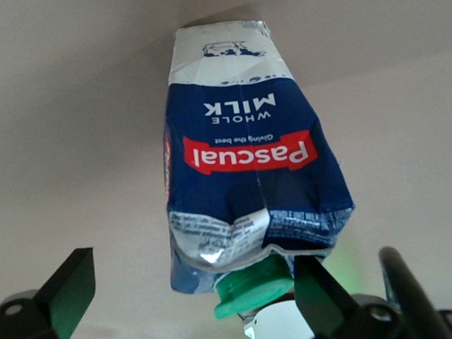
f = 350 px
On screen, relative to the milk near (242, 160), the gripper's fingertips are lower.
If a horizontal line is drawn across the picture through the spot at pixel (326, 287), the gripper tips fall above it.
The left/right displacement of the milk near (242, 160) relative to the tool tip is 0.8 in to the right.
